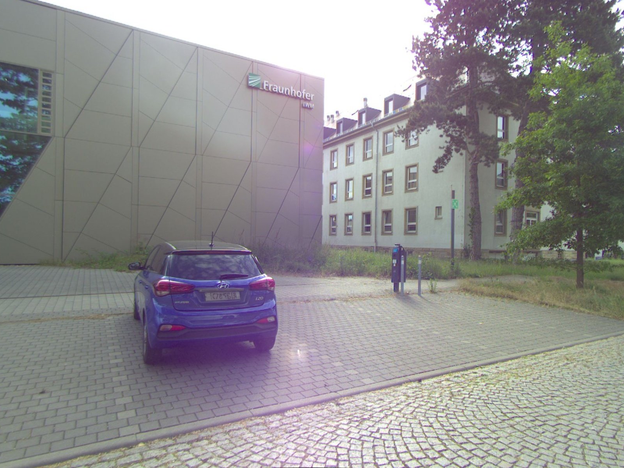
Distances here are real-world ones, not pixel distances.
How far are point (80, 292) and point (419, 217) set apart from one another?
1024 inches

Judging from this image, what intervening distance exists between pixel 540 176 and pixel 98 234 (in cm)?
1692

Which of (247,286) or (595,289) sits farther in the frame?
(595,289)

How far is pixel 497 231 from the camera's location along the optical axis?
1157 inches

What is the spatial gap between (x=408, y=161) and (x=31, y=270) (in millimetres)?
26924

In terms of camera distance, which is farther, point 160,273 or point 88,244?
point 88,244

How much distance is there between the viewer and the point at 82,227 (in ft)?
51.5

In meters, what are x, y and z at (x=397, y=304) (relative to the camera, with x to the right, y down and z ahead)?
(2.02, 1.60, 9.03)

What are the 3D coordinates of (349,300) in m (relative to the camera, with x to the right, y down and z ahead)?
(0.92, 1.56, 9.45)

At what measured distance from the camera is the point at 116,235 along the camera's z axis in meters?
16.3

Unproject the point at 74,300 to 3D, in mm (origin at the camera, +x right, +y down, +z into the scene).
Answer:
(-5141, 1375, 8290)

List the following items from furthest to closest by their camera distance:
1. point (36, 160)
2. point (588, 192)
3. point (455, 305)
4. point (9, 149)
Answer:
point (9, 149) → point (36, 160) → point (588, 192) → point (455, 305)

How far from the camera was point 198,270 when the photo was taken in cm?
483

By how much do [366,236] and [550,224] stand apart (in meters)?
25.6

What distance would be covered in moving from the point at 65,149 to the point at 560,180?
18179mm

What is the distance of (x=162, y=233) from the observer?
679 inches

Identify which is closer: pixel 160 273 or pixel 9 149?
pixel 160 273

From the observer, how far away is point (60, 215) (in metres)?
15.3

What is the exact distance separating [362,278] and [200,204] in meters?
8.77

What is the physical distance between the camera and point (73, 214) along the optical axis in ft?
51.1

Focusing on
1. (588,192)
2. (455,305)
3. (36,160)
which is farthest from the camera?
(36,160)

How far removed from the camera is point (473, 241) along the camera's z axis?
23625mm

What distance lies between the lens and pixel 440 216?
28962 millimetres
